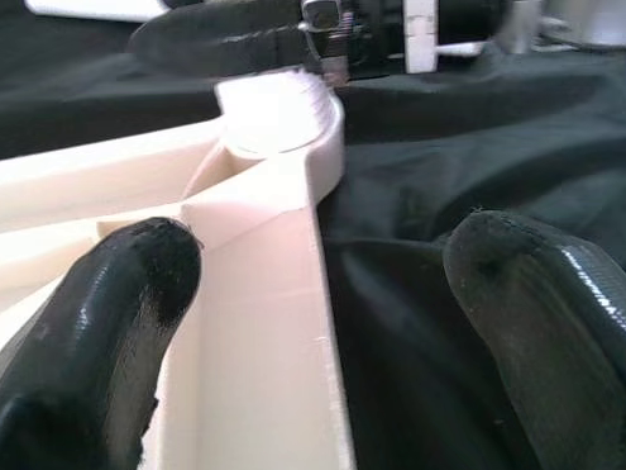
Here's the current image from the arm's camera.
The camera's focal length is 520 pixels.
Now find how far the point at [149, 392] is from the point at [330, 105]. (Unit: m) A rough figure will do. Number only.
0.19
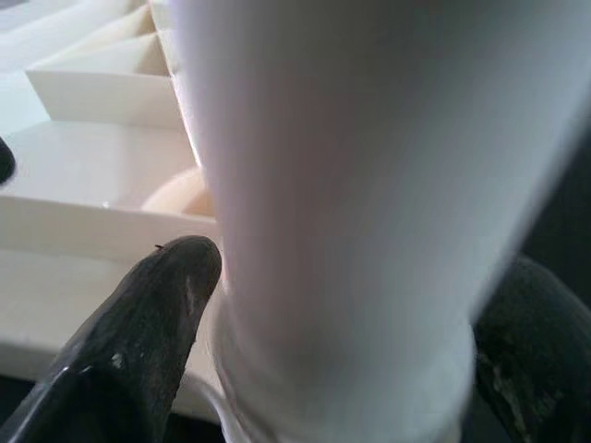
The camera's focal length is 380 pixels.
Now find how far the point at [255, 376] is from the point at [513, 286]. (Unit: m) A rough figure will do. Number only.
0.05
